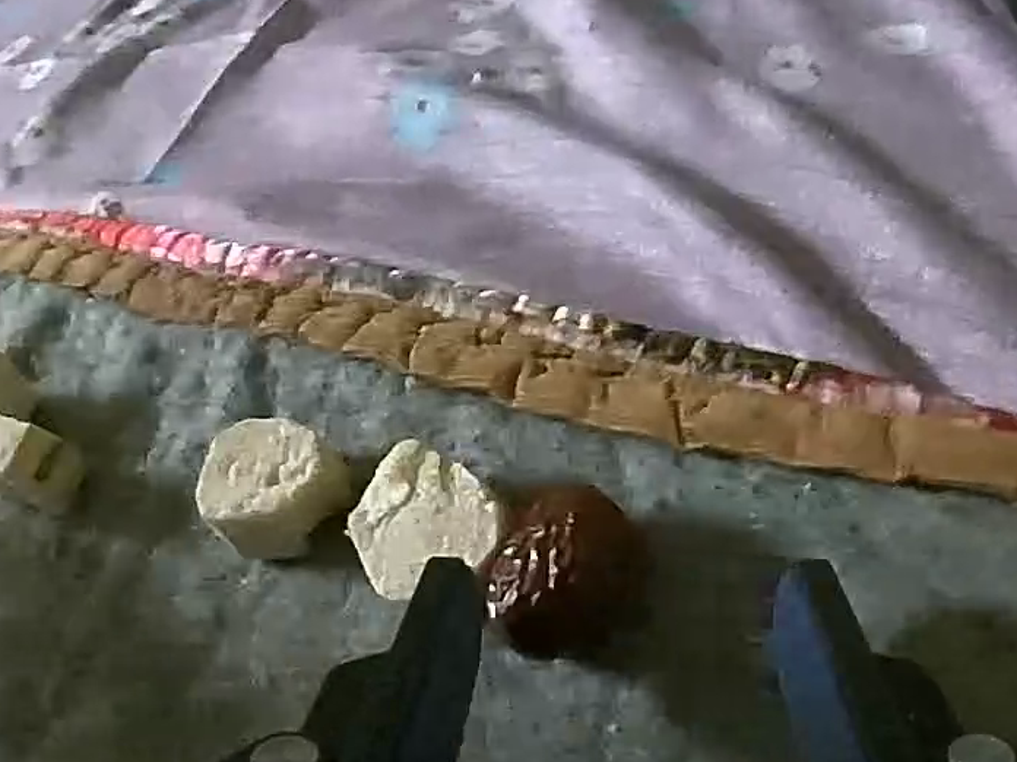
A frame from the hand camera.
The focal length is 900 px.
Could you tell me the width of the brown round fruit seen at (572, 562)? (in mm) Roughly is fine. 22 millimeters
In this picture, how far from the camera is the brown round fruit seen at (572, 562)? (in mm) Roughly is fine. 131 millimeters
